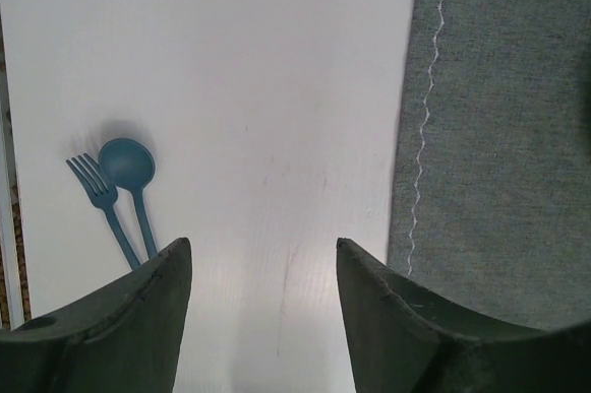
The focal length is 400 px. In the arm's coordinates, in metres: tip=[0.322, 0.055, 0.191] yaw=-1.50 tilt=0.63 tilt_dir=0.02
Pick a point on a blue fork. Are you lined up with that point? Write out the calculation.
Blue fork: at (106, 210)
Going straight down, the gripper lands at: (257, 168)
Offset right in the image ≈ -0.125 m
Offset up in the image ≈ -0.031 m
Image right, in the arm's axes = (cos(yaw), sin(yaw)) = (cos(-1.50), sin(-1.50)) = (0.071, -0.997)
Image up, in the arm's axes = (-sin(yaw), cos(yaw)) = (0.997, 0.071)
Move = offset right * image right + offset up * image up = -0.125 * (0.071, -0.997) + (-0.031) * (0.997, 0.071) = (-0.040, 0.122) m
Target = tip + move = (0.322, 0.055) + (-0.040, 0.122) = (0.282, 0.177) m
Distance to move = sqrt((-0.040)^2 + 0.122^2) = 0.128 m
Lined up (within 0.02 m)? 0.128 >= 0.02, so no
